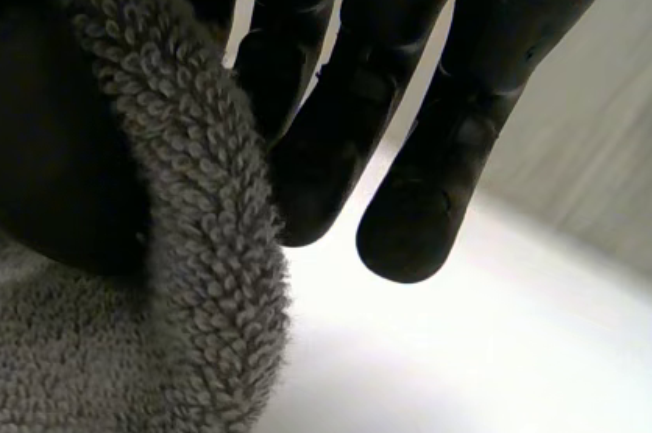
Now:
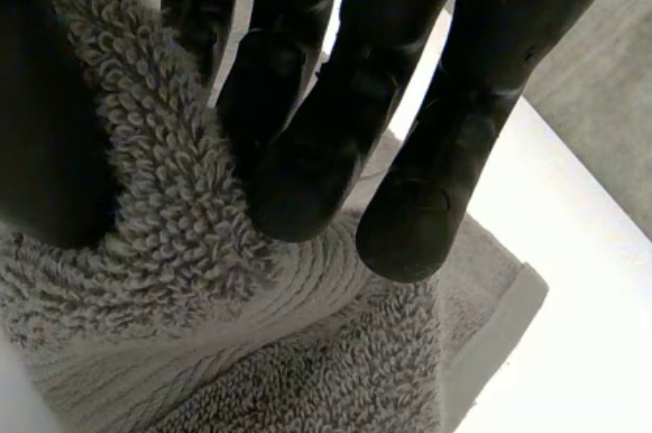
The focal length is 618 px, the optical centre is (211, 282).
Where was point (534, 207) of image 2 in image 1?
[617, 380]
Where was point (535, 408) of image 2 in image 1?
out of view
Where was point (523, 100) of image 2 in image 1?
[537, 236]
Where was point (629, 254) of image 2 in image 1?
out of view
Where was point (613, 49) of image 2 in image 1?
[620, 155]
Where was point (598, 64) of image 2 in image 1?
[609, 175]
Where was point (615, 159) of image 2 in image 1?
out of view
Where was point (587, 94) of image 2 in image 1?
[611, 210]
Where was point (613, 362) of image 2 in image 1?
out of view
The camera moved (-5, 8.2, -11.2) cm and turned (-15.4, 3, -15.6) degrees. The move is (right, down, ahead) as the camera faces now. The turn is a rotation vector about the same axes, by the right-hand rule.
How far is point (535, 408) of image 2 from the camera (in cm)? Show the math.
Same point in image 1: out of view, so can't triangulate
Estimated depth ≈ 35.2 cm
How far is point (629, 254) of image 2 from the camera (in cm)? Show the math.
Same point in image 1: out of view, so can't triangulate
Estimated depth ≈ 52.9 cm
